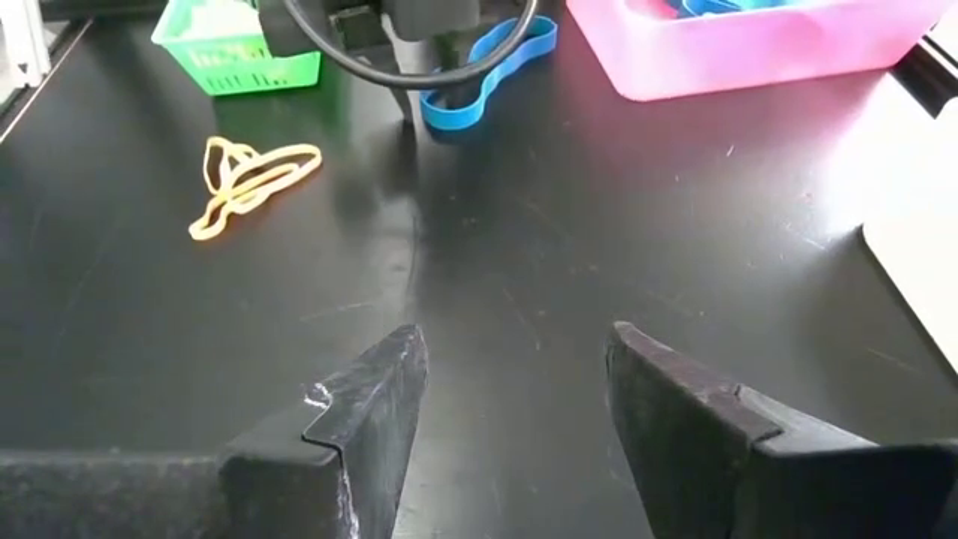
Range to the yellow-green basket at 228,62? (in centimeters) Roughly is fine. Format: JSON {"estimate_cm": 36}
Gripper-to-pink basket at 669,57 alignment offset, please. (in centimeters) Roughly is fine. Format: JSON Use signs: + is right and up. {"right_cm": 12, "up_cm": 7}
How deep is the pink basket at 669,57 relative to the fingertips, in the gripper's pointing direction? (in centimeters) Roughly is fine. Format: JSON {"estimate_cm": 27}
how far should the hand go to the side and up or down to be in front of the yellow-green basket at 228,62
(in centimeters) Roughly is fine. Format: JSON Use signs: + is right and up. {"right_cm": -20, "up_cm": 7}
